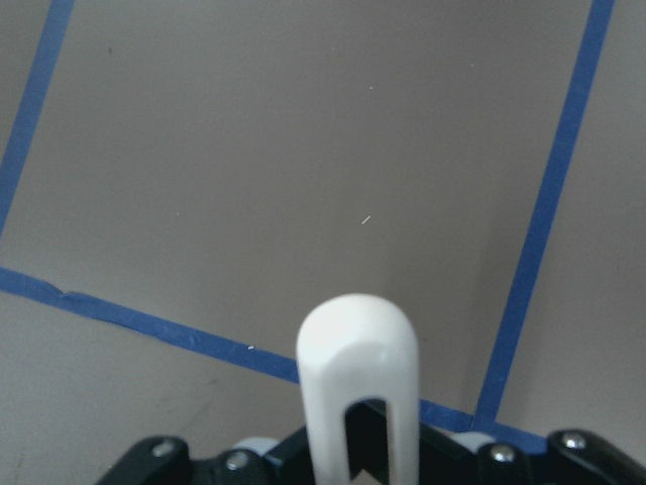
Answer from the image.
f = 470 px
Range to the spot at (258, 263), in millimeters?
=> 210 mm.
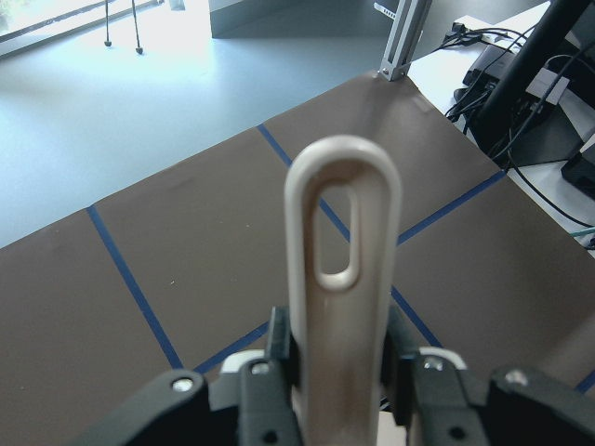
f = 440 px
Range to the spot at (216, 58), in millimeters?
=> 1753 mm.
